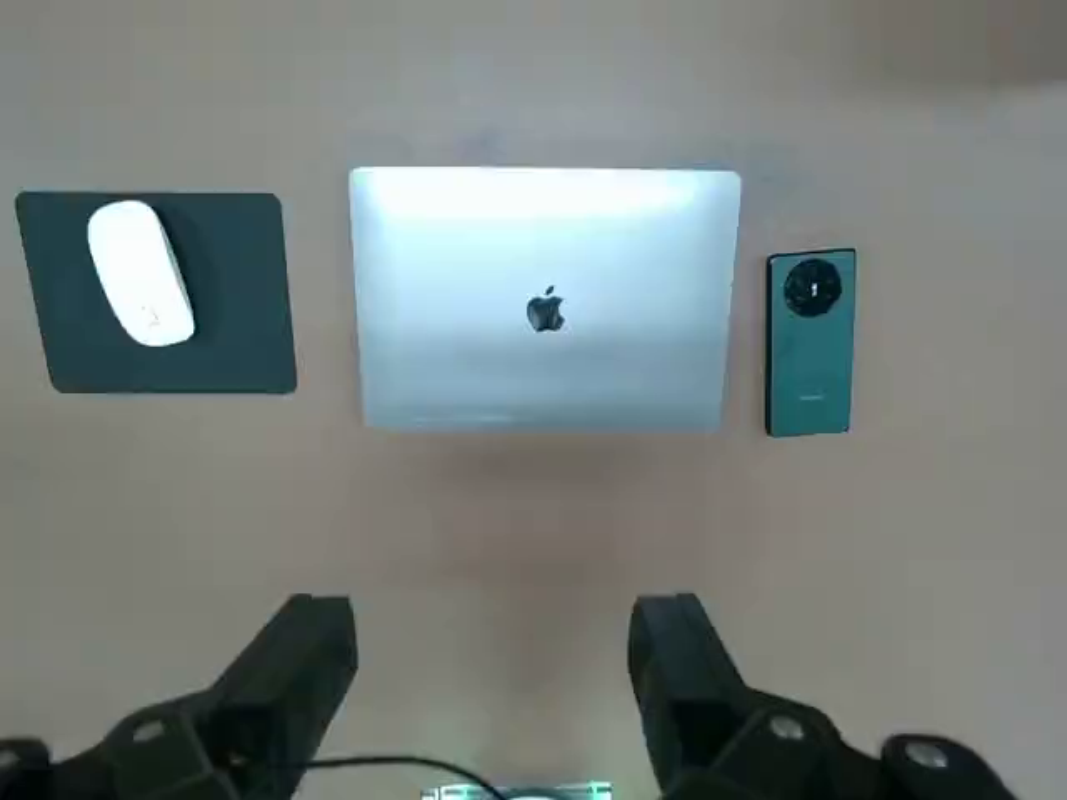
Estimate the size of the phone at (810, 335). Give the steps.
True size: about 15.6 cm
Edges: (809, 434), (811, 253)
Apparent size = sqrt((811 - 809)^2 + (434 - 253)^2) = 181 px
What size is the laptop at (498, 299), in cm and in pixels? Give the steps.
True size: about 30.7 cm
Edges: (355, 299), (731, 299)
Apparent size = 731 - 355 = 376 px
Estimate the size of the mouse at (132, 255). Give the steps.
True size: about 11.3 cm
Edges: (115, 203), (163, 345)
Apparent size = sqrt((163 - 115)^2 + (345 - 203)^2) = 150 px
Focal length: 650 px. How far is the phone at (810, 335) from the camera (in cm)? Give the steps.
Depth = focal length * true size / apparent size = 650 * 15.6 / 181 = 56.0 cm
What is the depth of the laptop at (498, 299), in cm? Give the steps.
Depth = focal length * true size / apparent size = 650 * 30.7 / 376 = 53.1 cm
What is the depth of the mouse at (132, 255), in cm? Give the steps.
Depth = focal length * true size / apparent size = 650 * 11.3 / 150 = 49.0 cm
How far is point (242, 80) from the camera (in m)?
0.486
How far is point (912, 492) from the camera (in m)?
0.591
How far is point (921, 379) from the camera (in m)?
0.562
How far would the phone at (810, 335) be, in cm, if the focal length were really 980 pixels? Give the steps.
Depth = focal length * true size / apparent size = 980 * 15.6 / 181 = 84.5 cm
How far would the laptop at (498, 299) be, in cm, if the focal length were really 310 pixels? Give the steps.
Depth = focal length * true size / apparent size = 310 * 30.7 / 376 = 25.3 cm
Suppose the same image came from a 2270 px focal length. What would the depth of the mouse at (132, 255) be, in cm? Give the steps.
Depth = focal length * true size / apparent size = 2270 * 11.3 / 150 = 171.0 cm
